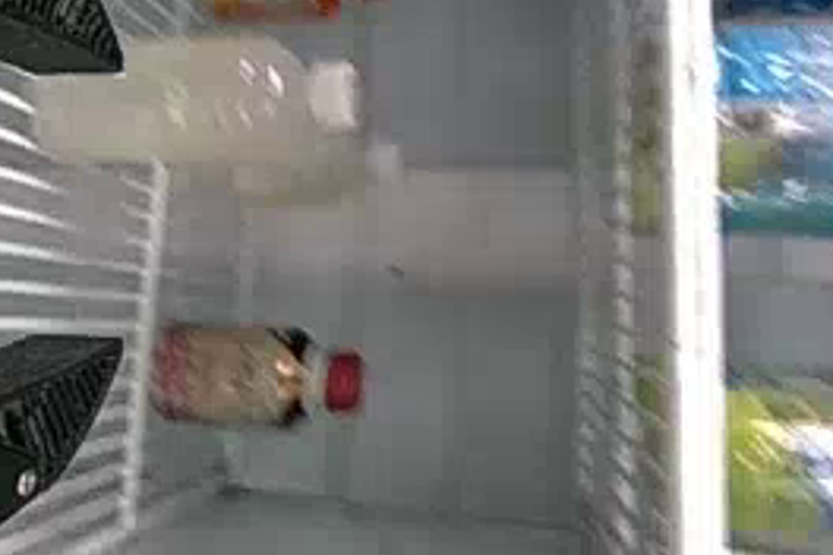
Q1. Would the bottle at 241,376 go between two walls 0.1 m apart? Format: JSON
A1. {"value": true}

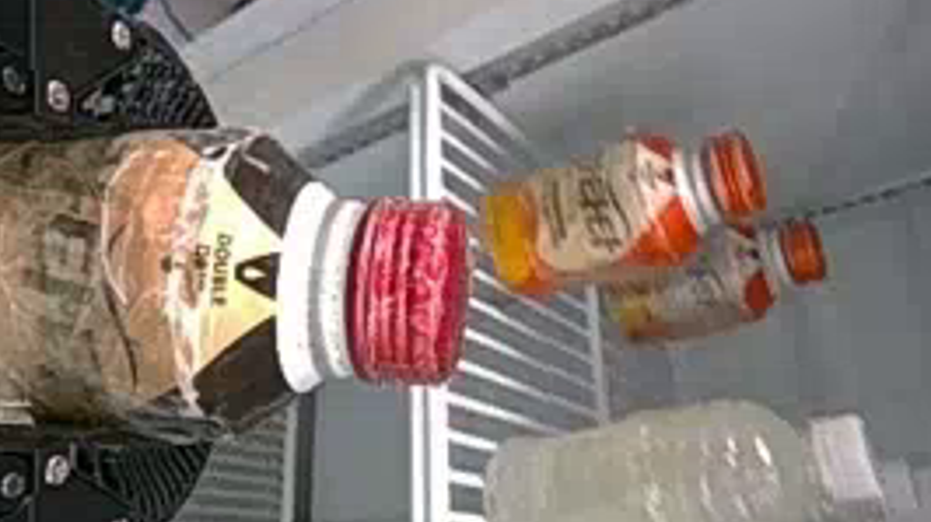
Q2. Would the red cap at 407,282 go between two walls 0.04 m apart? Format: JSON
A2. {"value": true}

